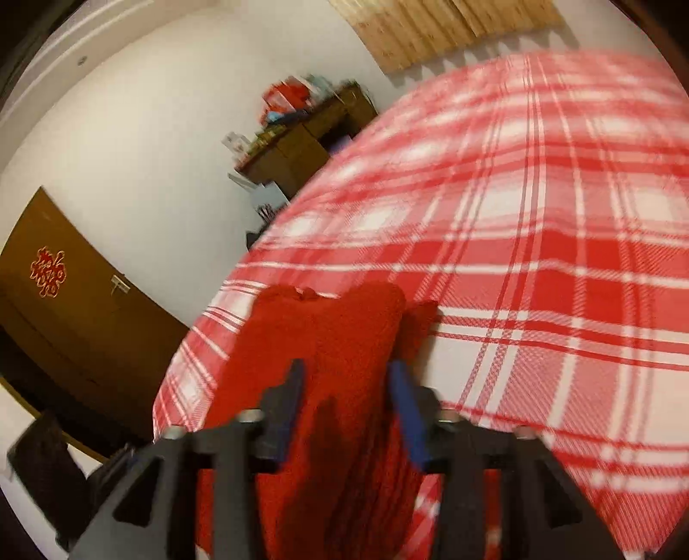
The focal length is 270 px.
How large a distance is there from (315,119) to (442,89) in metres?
1.228

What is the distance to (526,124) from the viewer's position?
244 mm

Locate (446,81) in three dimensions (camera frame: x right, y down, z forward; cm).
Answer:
(37.7, -81.6, 69.6)

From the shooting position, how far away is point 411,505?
0.346 feet

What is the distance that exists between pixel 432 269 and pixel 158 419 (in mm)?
519

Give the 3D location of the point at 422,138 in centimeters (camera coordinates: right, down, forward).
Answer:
(13.7, -28.6, 40.2)

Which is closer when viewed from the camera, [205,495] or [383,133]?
[205,495]

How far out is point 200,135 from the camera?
1.519m

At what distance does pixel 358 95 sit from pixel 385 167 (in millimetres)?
1986

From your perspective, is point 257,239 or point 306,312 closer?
point 306,312

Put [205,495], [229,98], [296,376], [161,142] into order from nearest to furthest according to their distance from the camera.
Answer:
[296,376]
[205,495]
[161,142]
[229,98]

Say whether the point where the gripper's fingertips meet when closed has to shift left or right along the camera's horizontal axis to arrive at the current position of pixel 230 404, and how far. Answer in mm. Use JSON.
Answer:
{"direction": "left", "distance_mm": 94}

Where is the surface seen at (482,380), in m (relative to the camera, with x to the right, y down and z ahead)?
(0.078, 0.048, 0.134)

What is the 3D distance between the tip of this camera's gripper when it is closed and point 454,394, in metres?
0.068

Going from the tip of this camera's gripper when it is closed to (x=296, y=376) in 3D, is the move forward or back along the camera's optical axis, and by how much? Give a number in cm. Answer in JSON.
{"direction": "back", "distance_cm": 3.2}

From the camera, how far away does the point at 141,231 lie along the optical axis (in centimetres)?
138.9

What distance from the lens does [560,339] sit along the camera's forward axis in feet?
0.364

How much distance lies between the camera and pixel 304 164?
1572 mm

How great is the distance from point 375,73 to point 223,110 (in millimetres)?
1287

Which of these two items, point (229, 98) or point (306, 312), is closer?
point (306, 312)

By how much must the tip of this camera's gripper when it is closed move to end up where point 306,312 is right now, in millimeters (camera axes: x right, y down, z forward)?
(-33, -24, 82)

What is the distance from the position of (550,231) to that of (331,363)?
0.183 meters

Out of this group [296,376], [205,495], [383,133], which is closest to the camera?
[296,376]

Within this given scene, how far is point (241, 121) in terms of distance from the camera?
1.694 m

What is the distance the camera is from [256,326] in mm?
230

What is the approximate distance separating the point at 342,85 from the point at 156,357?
2.467 metres

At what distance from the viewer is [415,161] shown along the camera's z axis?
360mm
